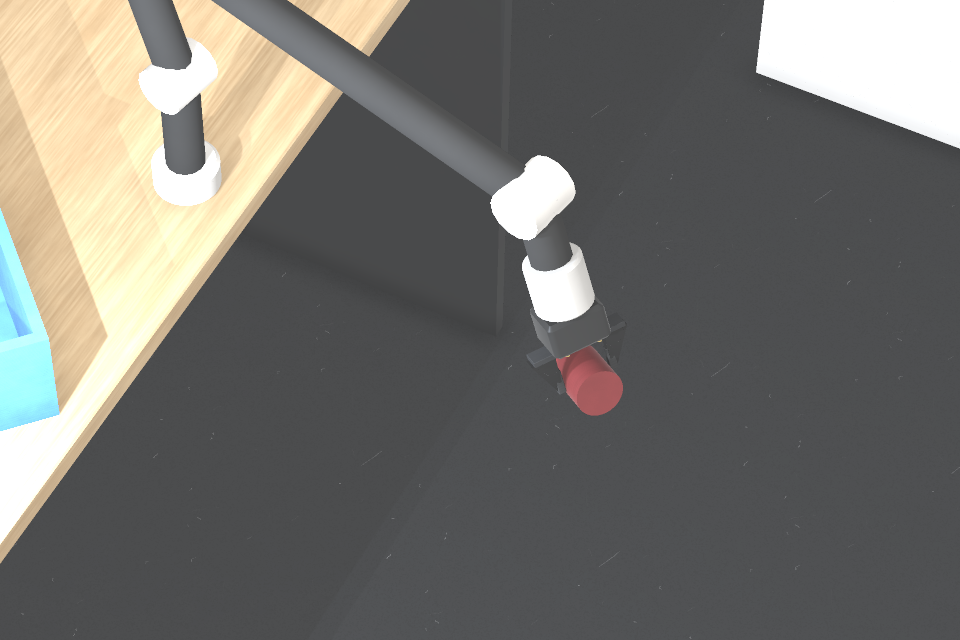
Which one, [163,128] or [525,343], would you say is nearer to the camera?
[163,128]

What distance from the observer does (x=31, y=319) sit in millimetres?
3160

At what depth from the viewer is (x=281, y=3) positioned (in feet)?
10.207

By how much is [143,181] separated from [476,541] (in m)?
0.951

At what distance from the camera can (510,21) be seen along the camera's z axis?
3.960m

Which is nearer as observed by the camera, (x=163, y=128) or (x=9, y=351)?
(x=9, y=351)

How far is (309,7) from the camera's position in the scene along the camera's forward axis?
141.24 inches

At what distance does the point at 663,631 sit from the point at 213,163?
104.0 cm

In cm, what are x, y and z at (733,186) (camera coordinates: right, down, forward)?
(35.2, -18.5, 458.4)

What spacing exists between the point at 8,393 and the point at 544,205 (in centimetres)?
56.6

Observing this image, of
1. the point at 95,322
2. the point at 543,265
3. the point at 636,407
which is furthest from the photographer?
the point at 636,407

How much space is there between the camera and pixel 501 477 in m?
4.269

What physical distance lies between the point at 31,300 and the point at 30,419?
12.8 cm

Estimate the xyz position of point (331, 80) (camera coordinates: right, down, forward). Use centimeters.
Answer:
(-13.9, -22.4, 309.6)

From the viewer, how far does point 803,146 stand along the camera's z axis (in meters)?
4.632

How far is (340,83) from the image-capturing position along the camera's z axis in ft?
10.139

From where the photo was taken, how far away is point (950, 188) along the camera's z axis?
4587 millimetres

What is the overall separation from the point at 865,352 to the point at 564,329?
54.02 inches

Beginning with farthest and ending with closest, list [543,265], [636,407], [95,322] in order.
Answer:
[636,407], [95,322], [543,265]

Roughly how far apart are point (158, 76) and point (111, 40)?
11.88 inches

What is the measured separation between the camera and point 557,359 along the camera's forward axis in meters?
3.182

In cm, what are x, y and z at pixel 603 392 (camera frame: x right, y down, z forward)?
(11.8, 6.9, 315.2)

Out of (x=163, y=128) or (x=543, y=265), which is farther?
(x=163, y=128)
